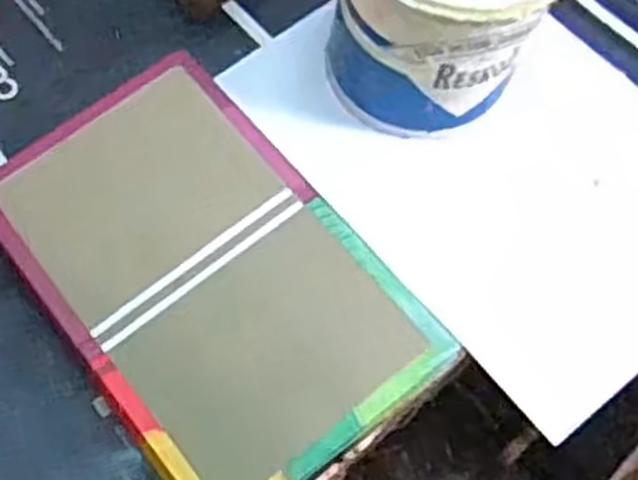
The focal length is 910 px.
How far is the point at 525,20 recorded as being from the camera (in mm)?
737

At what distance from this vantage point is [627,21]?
3.197ft

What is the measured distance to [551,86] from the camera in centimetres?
94.0

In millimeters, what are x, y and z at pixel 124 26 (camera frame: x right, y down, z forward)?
(-201, -221, 919)

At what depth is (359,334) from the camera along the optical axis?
0.907 meters

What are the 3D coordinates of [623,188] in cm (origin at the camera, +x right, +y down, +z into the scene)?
(28.2, -4.9, 90.7)

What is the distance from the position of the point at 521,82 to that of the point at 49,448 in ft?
1.890

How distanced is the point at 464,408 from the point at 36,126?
3.204 ft

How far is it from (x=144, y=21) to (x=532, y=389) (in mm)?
519

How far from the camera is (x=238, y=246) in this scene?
788 millimetres

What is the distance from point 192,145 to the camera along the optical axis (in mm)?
825

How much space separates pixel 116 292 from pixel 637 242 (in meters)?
0.488

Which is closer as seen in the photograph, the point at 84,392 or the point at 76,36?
the point at 84,392

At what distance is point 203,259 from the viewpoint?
78.7cm

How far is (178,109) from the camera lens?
0.820 meters

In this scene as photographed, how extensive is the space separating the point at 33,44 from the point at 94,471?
0.445 metres

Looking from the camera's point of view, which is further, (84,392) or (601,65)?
(601,65)

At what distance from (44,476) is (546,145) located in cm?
56.5

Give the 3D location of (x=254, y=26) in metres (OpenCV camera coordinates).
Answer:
(-0.067, -0.220, 0.935)

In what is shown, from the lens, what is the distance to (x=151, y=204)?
2.745 ft
